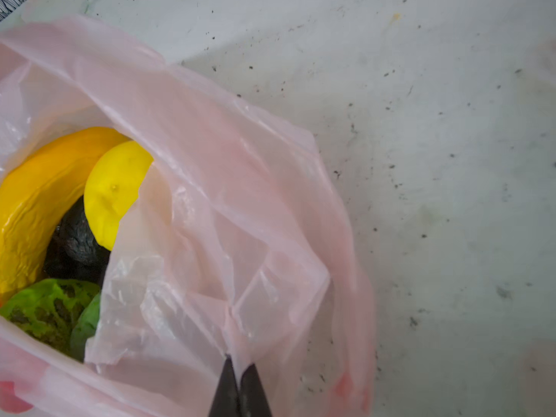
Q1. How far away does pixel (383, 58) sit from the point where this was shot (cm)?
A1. 16.4 cm.

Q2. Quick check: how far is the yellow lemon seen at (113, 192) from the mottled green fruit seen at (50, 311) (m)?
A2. 0.080 m.

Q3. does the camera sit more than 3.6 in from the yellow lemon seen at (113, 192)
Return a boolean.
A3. True

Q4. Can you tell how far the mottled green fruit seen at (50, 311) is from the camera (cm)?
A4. 13.0 cm.

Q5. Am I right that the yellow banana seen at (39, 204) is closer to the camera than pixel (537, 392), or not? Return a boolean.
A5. False

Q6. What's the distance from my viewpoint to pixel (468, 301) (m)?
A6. 0.121 m.

